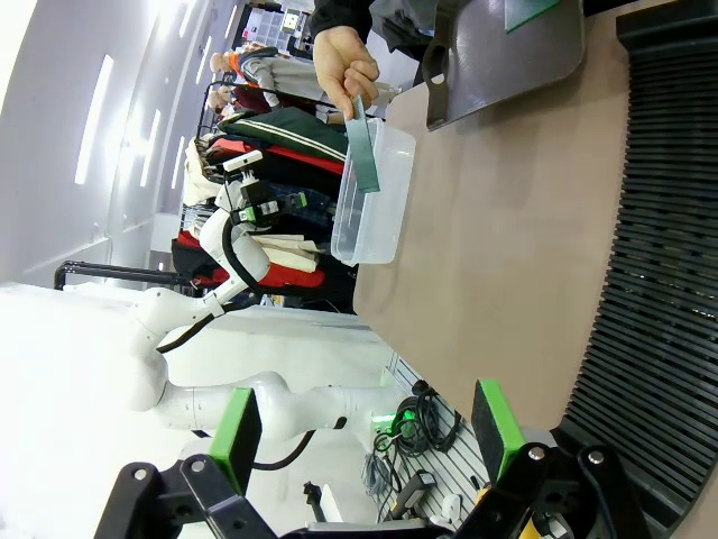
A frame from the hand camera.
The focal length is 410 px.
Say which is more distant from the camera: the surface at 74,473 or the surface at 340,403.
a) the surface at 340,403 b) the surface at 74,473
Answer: b
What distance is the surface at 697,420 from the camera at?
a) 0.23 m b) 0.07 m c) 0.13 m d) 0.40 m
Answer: a
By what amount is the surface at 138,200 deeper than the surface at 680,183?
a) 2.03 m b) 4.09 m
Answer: b
